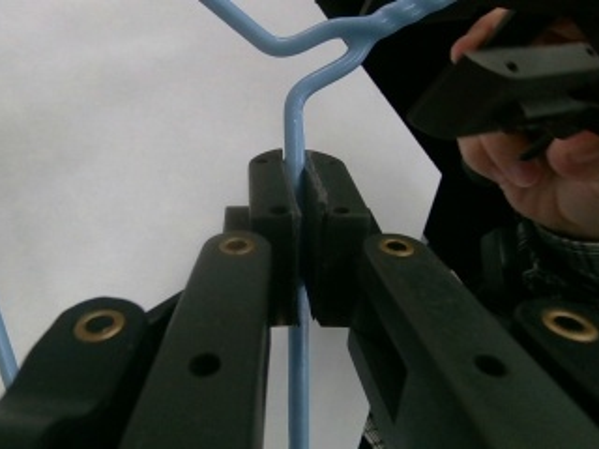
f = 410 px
What depth does the camera see the spot at pixel (296,66) at?
A: 675 millimeters
B: 361 millimeters
C: 193 millimeters
D: 1262 millimeters
B: 361 millimeters
How far is the spot at pixel (55,180) from where the picture was taken?
A: 173 millimeters
B: 89 millimeters
C: 46 millimeters
A: 173 millimeters
Tell me how far into the scene the spot at pixel (347,128) sits, measured from the camera.
A: 220 millimeters
B: 126 millimeters
C: 672 millimeters
D: 385 millimeters
D: 385 millimeters
Which is the more distant of the spot at pixel (126,77) and the spot at pixel (566,57)?
A: the spot at pixel (126,77)
B: the spot at pixel (566,57)
A: the spot at pixel (126,77)
